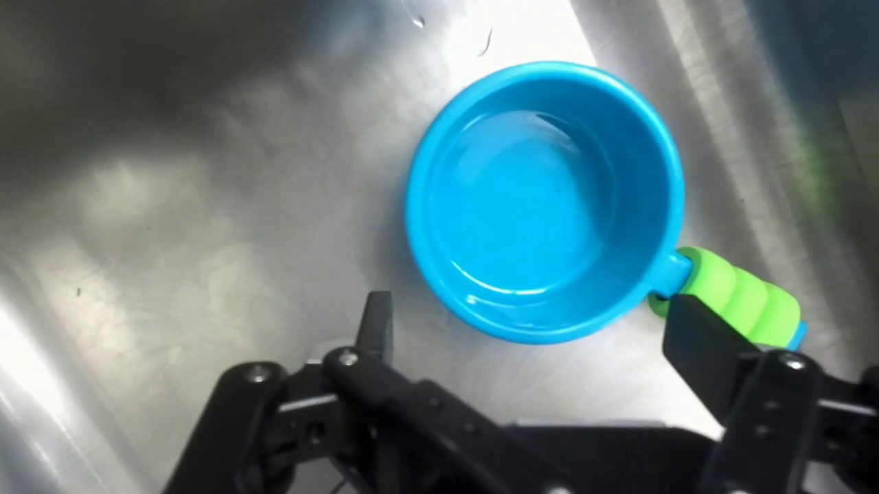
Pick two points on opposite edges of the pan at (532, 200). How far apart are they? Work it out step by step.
Real span ≈ 10.3 cm
Edges: (604, 326), (608, 73)
Apparent span = √((608 - 604)² + (326 - 73)²) = 253 px
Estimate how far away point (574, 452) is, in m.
0.087
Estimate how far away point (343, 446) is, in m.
0.116
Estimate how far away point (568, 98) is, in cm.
21.4
